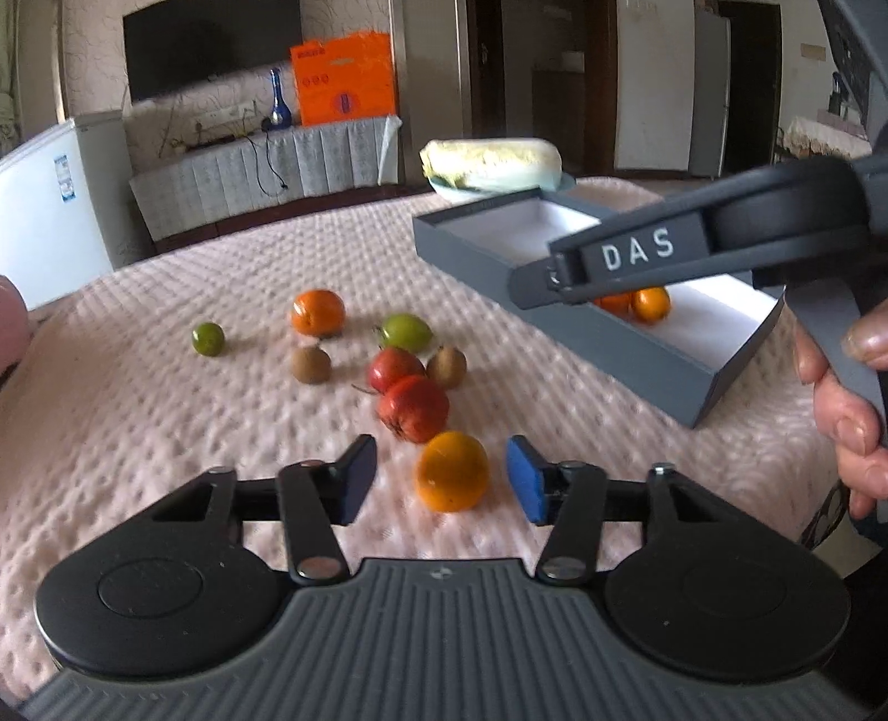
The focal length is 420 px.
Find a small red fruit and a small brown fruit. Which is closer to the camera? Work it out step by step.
Small red fruit: pixel (414, 409), depth ≈ 20.1 cm
Small brown fruit: pixel (448, 366), depth ≈ 23.7 cm
Compare the depths: 20.1 < 23.7
Closer: small red fruit
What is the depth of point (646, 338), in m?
0.208
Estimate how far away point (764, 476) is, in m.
0.168
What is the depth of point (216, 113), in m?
1.633
